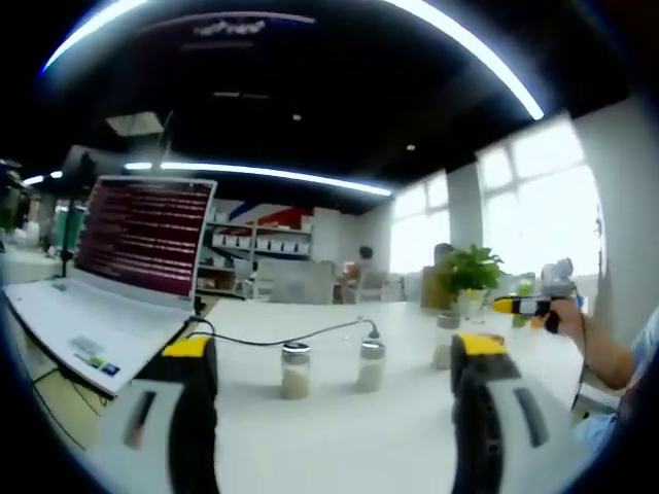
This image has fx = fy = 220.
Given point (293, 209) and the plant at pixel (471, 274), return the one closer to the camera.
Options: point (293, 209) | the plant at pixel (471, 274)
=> the plant at pixel (471, 274)
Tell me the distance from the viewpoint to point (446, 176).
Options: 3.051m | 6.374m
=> 3.051m
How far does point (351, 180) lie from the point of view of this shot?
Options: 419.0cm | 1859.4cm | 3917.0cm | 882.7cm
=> 419.0cm
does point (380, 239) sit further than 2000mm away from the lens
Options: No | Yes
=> Yes
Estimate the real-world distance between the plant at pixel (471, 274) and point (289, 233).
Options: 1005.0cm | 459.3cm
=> 459.3cm
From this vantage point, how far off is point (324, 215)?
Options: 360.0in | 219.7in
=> 219.7in
